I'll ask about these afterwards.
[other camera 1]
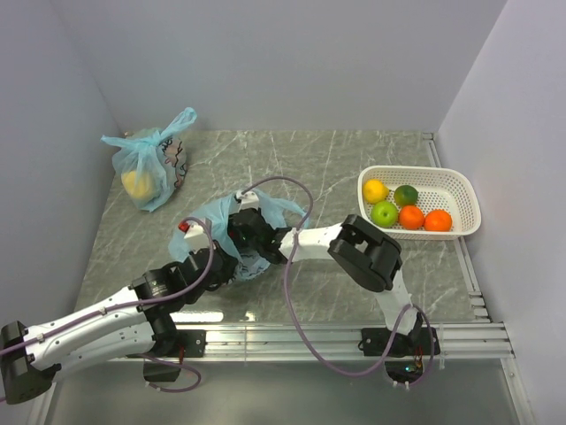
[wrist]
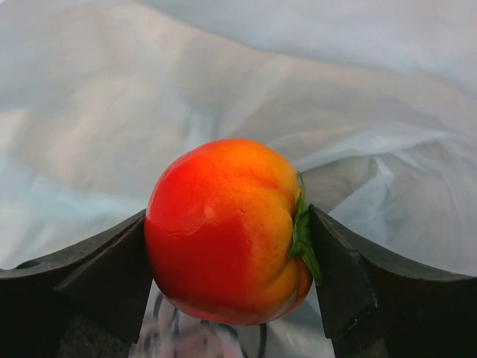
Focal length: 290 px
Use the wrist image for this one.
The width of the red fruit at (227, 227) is 5.7 cm.
